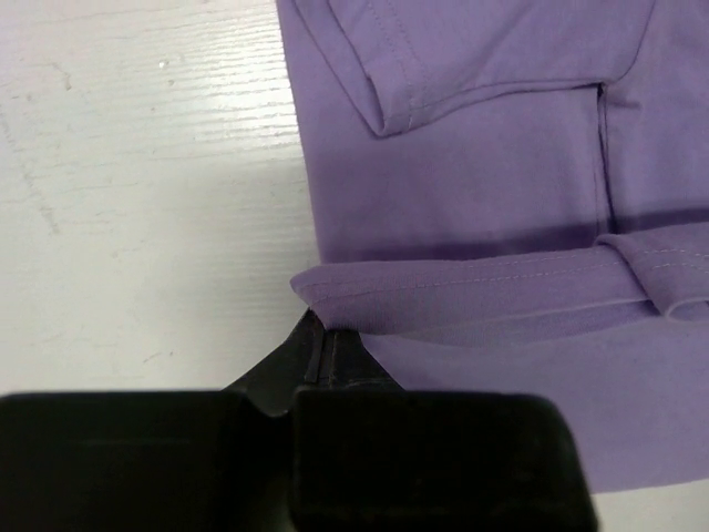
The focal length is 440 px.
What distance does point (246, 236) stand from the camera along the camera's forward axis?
0.653 feet

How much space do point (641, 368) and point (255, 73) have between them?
0.219 metres

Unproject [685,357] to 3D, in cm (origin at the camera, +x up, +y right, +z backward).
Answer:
(-4.1, 15.8, -20.0)

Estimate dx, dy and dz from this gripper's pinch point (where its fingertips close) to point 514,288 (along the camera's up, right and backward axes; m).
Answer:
(0.011, 0.061, 0.006)

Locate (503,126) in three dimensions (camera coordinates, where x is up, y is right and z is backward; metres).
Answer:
(0.060, 0.066, -0.181)

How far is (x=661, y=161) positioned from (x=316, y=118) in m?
0.148

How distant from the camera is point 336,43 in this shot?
171 millimetres

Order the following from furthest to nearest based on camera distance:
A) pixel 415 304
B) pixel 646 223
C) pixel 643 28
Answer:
1. pixel 646 223
2. pixel 643 28
3. pixel 415 304

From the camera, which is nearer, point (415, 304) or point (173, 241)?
point (415, 304)

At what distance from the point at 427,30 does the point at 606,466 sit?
0.225 meters

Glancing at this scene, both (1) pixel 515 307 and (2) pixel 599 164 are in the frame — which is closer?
(1) pixel 515 307

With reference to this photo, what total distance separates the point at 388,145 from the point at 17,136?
16.1cm

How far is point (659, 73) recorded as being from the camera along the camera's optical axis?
172 mm

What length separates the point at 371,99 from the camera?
0.175 meters

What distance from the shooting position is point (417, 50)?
0.166 m

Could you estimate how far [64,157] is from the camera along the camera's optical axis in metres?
0.190

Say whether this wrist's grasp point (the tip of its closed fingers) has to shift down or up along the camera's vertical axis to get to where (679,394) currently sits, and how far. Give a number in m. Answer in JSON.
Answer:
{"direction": "down", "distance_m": 0.043}

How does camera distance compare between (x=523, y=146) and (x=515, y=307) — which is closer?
(x=515, y=307)

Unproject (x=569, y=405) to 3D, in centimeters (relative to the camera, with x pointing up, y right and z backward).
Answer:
(-6.5, 10.8, -20.8)

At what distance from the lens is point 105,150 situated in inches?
7.42

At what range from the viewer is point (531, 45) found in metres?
0.168

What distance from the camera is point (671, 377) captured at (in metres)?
0.204

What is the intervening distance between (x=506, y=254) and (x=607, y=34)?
3.66 inches

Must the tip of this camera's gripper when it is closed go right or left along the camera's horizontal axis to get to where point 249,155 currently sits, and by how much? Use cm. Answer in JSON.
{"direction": "left", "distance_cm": 3.6}

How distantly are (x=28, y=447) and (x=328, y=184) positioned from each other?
0.544 ft

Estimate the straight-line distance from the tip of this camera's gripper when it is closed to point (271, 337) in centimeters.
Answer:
7.3

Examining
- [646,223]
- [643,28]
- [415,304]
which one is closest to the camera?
[415,304]
